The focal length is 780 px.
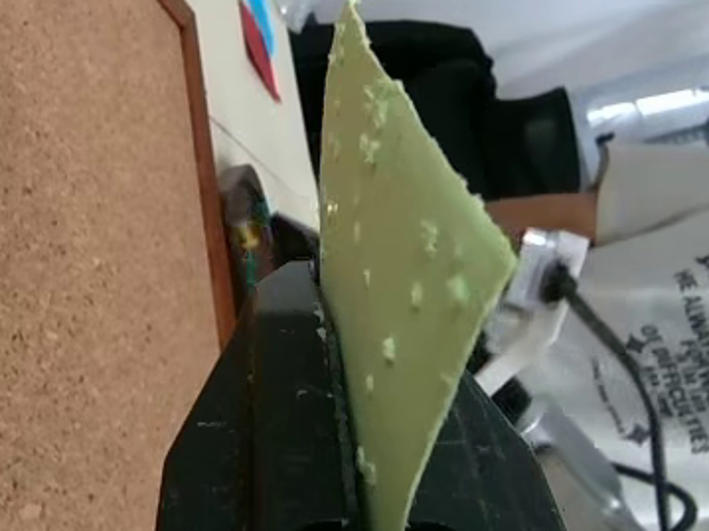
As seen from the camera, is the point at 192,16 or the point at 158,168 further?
the point at 192,16

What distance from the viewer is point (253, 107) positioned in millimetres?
491

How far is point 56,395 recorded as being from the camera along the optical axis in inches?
7.14

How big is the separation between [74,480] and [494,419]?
0.143m

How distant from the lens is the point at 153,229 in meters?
0.264

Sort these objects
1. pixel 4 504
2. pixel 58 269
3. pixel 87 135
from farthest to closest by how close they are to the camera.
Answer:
pixel 87 135, pixel 58 269, pixel 4 504

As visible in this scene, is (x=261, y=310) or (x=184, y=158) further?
(x=184, y=158)

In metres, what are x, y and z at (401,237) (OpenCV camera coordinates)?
(0.004, -0.002, 0.065)

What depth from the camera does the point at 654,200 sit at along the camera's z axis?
931 millimetres

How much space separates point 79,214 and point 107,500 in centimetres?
7.8

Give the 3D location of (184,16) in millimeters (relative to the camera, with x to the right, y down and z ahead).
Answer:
(-78, -115, 348)

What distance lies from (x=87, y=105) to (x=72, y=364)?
83mm

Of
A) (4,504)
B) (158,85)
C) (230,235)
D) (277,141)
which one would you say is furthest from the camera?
(277,141)

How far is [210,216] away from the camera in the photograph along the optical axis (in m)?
0.327

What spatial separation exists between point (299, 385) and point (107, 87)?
206 millimetres

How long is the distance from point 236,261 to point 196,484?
0.966ft

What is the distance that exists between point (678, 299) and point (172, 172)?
71.1 cm

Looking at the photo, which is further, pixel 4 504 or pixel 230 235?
pixel 230 235

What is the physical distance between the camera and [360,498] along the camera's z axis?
64 mm

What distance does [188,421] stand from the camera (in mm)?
67

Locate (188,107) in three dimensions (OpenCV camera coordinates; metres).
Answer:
(-0.073, -0.070, 0.335)

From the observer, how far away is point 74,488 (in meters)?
0.183

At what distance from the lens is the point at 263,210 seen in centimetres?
40.9
